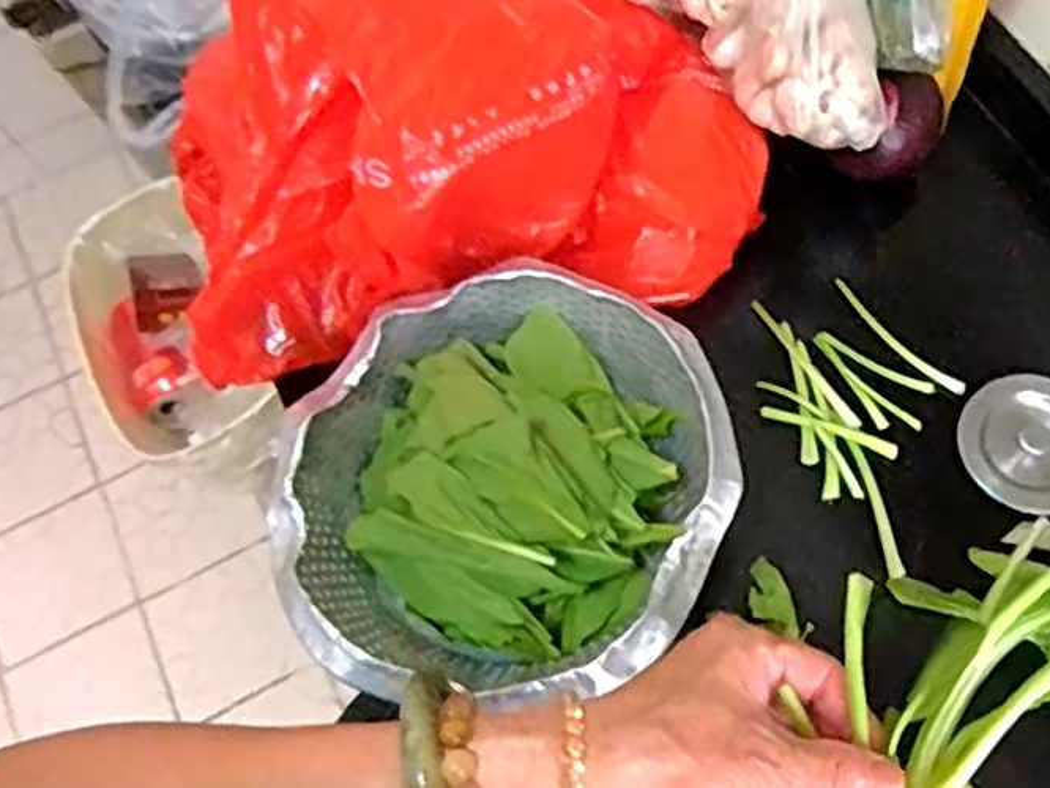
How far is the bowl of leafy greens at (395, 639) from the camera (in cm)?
53.6
